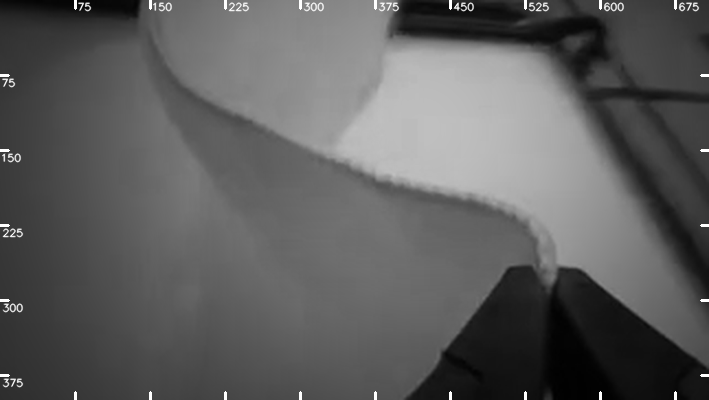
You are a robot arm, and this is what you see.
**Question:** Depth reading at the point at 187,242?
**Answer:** Close to 21.9 in.

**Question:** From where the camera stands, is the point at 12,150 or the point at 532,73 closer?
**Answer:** The point at 12,150 is nearer.

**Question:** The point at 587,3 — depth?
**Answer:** It's 113.0 in away.

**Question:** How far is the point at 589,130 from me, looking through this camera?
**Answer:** I'd say 29.3 in.

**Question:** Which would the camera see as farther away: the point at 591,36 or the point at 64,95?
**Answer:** My answer is the point at 591,36.

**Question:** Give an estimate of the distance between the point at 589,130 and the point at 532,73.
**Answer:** My estimate is 4.3 in.

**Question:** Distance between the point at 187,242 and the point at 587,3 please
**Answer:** About 106.5 in, straight-line.

